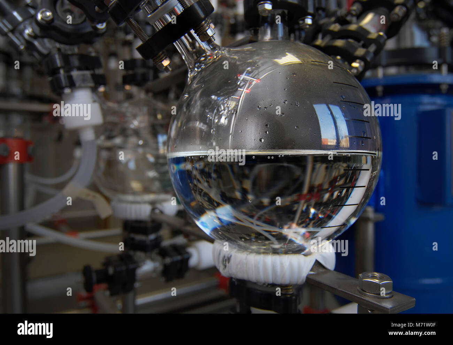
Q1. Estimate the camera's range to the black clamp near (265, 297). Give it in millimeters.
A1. 334

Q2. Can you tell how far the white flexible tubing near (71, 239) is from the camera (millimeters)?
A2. 680

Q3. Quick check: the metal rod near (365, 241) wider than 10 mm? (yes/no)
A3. Yes.

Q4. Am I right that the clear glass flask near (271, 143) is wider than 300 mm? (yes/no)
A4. No.

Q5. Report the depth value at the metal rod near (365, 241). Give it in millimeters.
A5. 481

